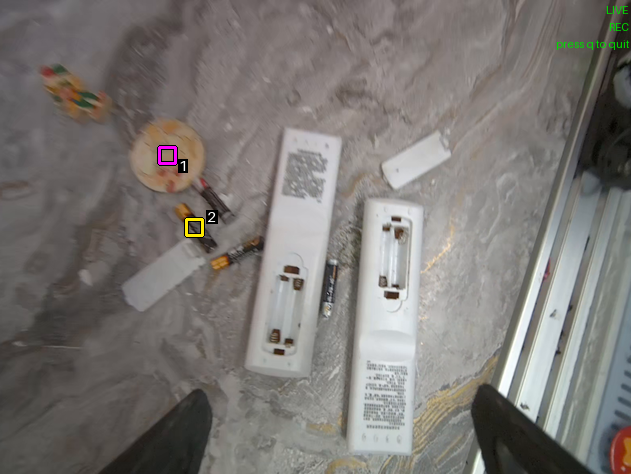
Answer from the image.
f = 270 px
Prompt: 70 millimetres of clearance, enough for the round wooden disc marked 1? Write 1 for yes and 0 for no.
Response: 1

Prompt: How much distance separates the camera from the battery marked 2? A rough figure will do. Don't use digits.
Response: Two hundred fourteen millimetres

